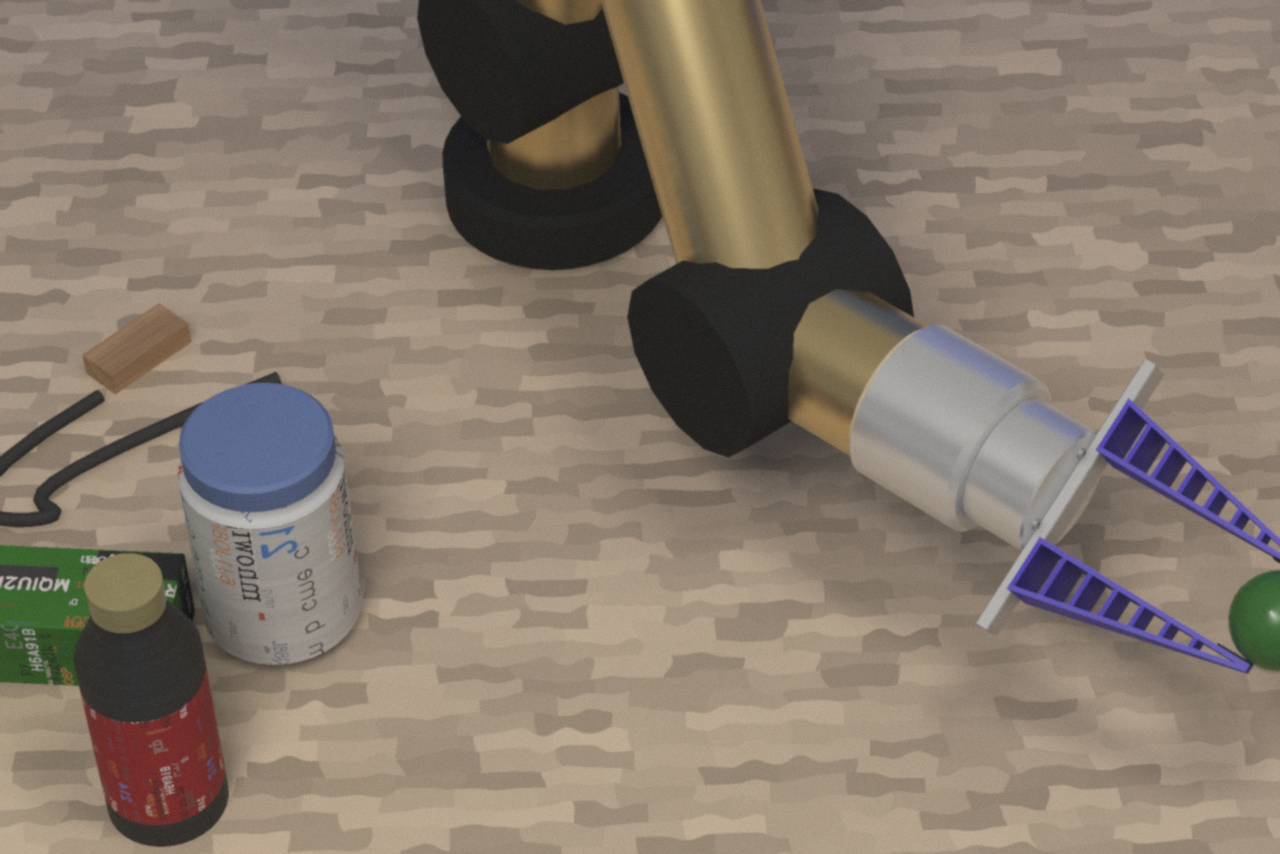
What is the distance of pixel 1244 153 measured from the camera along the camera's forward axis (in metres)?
1.62

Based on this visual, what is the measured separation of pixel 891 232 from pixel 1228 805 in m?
0.37

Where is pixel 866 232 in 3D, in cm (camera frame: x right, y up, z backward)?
(9.6, 8.3, -137.8)

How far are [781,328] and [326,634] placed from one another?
0.24m

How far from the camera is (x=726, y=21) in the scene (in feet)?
4.41

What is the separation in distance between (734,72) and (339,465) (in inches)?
9.14

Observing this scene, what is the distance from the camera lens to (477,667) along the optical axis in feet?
4.60

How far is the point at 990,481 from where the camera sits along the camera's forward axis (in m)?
1.31

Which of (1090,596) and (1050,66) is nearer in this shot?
(1090,596)

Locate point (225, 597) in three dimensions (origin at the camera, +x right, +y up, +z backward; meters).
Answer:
(-0.175, -0.072, -1.374)

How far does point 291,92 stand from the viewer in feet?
5.50

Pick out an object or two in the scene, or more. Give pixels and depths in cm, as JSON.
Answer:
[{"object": "bottle", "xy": [149, 707], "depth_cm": 127.6}]

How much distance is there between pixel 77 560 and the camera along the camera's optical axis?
139.8 centimetres

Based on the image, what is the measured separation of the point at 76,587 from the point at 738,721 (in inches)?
11.36

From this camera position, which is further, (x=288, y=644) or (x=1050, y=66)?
(x=1050, y=66)

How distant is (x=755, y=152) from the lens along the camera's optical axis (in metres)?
1.35

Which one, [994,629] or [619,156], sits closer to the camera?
[994,629]

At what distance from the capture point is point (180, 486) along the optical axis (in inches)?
53.27
